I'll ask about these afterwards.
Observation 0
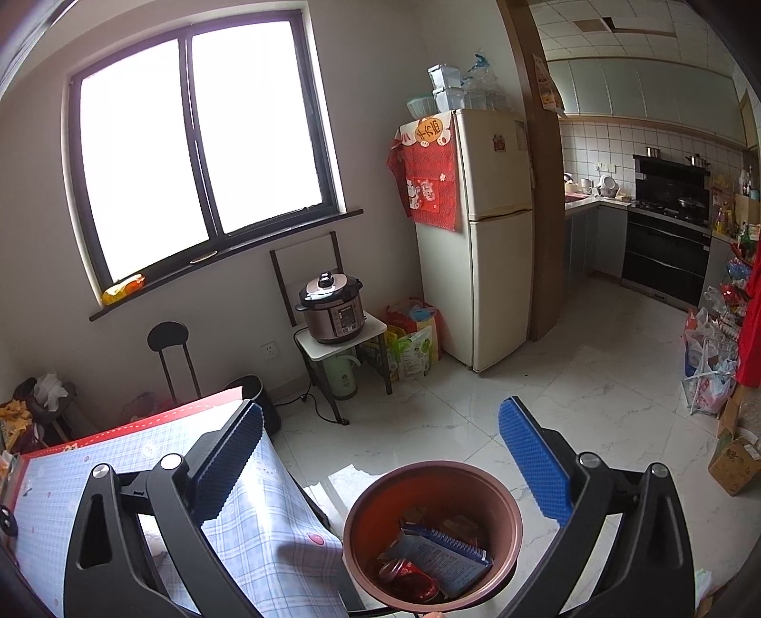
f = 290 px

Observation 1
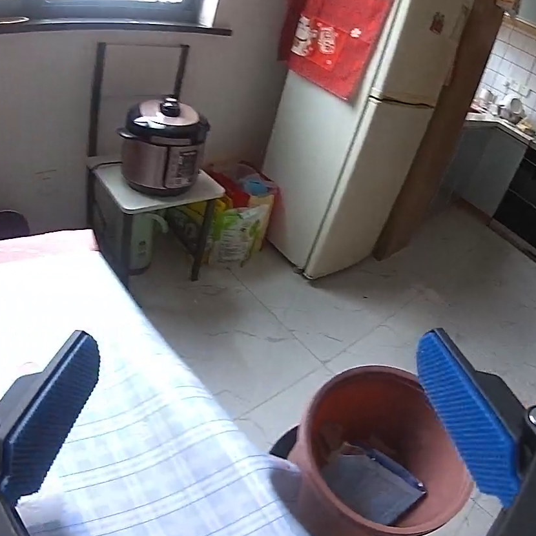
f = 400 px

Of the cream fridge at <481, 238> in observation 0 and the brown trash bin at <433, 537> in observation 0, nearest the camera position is the brown trash bin.
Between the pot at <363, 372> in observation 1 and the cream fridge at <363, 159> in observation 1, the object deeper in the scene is the cream fridge.
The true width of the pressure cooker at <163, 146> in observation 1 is twenty-seven centimetres.
